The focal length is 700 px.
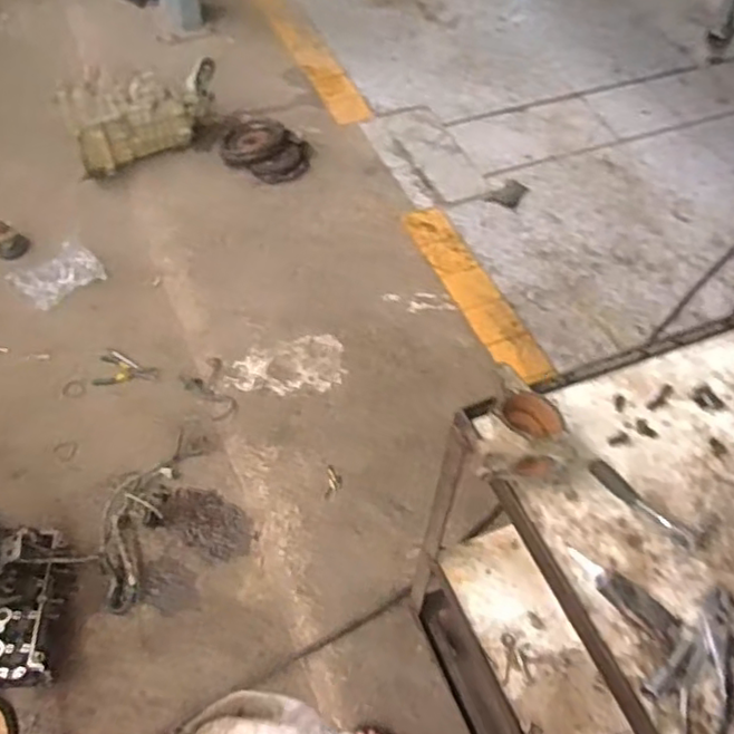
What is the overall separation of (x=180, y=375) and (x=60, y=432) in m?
0.376

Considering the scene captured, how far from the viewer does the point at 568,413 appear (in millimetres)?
903

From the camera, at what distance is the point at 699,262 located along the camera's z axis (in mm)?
2386

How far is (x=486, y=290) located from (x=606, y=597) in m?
1.582

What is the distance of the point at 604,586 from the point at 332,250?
5.649ft

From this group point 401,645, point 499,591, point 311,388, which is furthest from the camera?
point 311,388

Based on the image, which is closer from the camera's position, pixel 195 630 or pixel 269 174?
pixel 195 630

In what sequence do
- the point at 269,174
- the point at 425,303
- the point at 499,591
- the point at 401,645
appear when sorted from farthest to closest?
the point at 269,174, the point at 425,303, the point at 401,645, the point at 499,591

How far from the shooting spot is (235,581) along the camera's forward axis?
1.676m

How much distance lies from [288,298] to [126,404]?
0.585m

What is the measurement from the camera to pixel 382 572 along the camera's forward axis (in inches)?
65.55

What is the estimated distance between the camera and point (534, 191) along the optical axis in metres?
2.541

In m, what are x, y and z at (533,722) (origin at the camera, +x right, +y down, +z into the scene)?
(0.270, 0.573, 1.066)

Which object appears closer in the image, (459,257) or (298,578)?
(298,578)

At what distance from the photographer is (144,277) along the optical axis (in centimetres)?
226.1

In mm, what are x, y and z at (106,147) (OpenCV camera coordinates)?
(-865, -714, 2403)

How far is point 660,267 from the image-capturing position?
7.787 ft

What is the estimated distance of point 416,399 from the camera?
202.9 centimetres

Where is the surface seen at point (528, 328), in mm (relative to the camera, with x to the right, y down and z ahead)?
(488, -108, 2164)

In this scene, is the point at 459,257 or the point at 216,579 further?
the point at 459,257

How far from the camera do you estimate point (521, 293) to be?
225.7cm

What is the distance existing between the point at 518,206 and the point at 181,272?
1.158 m

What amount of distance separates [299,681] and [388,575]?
0.331 m
